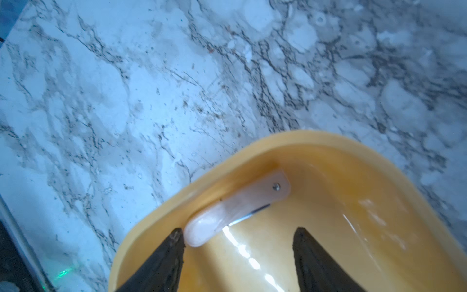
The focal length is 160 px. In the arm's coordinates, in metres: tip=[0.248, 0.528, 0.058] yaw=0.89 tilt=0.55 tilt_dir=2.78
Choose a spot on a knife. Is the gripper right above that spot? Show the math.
Knife: pixel (243, 205)
Going straight down, the gripper lands at: (243, 216)
Offset right in the image ≈ -0.001 m
Offset up in the image ≈ 0.009 m
Image right, in the arm's axes = (cos(yaw), sin(yaw)) = (cos(0.89), sin(0.89)) = (0.629, 0.777)
Image up, in the arm's axes = (-sin(yaw), cos(yaw)) = (-0.777, 0.629)
Move = offset right × image right + offset up × image up = -0.001 × (0.629, 0.777) + 0.009 × (-0.777, 0.629) = (-0.008, 0.005) m
Goal = tip + move = (0.248, 0.528) + (-0.008, 0.005) = (0.240, 0.533) m
Distance to move = √((-0.008)² + 0.005²) = 0.009 m
Lined up (within 0.02 m)? 0.009 < 0.02, so yes
